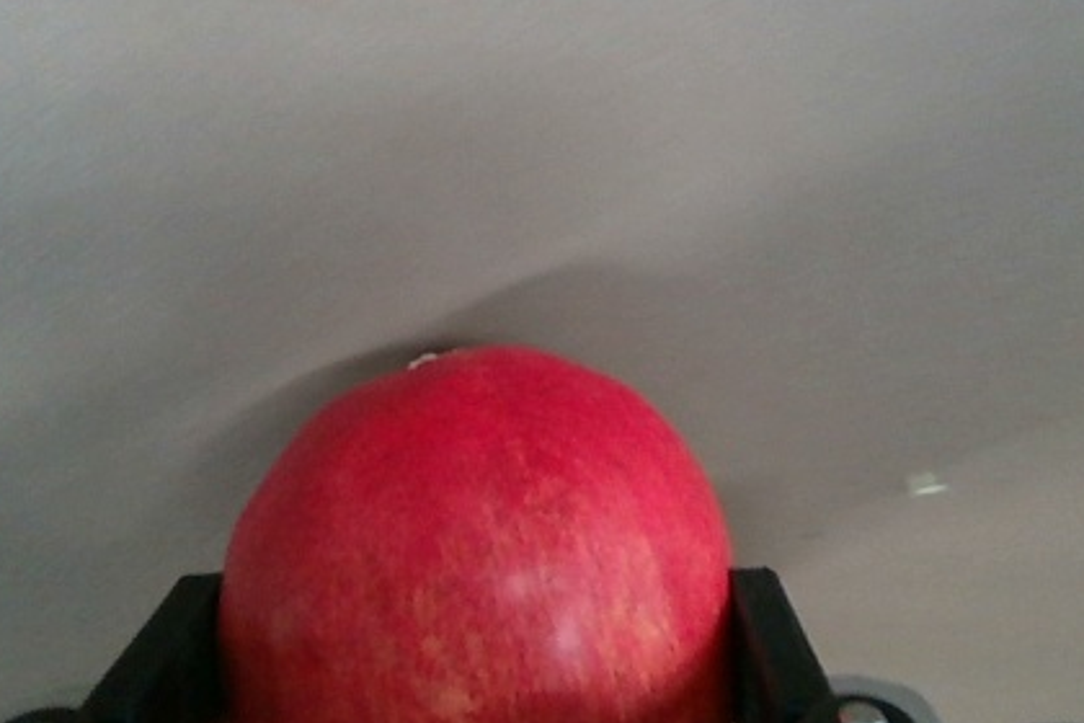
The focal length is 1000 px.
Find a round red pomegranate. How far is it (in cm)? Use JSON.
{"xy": [473, 610], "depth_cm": 11.4}
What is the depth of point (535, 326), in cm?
18.0
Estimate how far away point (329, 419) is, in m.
0.142
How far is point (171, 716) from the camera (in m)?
0.128
